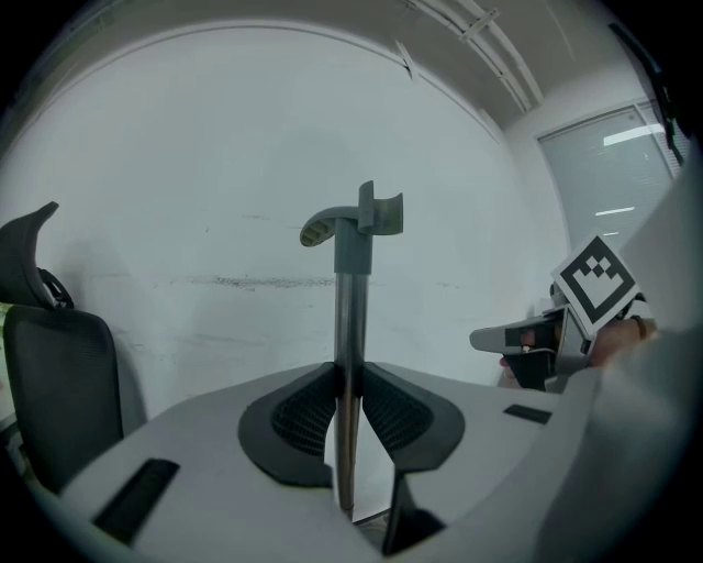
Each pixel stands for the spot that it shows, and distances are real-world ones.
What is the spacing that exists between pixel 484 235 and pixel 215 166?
0.753m

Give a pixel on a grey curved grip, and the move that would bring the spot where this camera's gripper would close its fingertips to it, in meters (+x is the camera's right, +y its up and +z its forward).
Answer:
(354, 225), offset (-0.007, 0.086, -0.016)

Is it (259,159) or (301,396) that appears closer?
(301,396)

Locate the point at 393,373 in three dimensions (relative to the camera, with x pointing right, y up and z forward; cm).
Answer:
(2.4, -5.3, 8.7)

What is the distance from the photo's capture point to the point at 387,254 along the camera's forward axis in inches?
12.58

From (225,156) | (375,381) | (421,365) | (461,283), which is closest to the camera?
(375,381)

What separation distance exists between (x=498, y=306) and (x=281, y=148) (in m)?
0.807

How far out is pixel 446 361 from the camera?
0.380 meters

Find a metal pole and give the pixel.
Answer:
(349, 330)

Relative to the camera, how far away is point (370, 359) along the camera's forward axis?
30.0 cm

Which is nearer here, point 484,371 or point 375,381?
point 375,381

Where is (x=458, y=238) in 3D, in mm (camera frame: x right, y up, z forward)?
(301, 126, 411)

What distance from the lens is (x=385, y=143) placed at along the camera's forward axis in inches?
12.93

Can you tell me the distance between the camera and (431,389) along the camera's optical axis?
0.218ft

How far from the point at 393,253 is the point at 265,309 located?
256 millimetres

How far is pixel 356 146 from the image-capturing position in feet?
0.980

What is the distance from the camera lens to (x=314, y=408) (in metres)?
0.081

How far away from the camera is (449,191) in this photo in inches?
16.18

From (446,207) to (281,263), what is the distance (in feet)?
1.440
